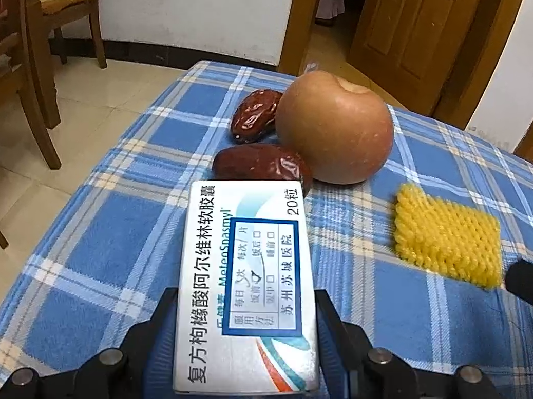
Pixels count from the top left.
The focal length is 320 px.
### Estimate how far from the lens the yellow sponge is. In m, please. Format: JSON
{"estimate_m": 0.159}

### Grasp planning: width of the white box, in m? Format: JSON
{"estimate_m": 0.048}

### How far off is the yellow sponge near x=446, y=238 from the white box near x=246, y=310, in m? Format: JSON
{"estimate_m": 0.129}

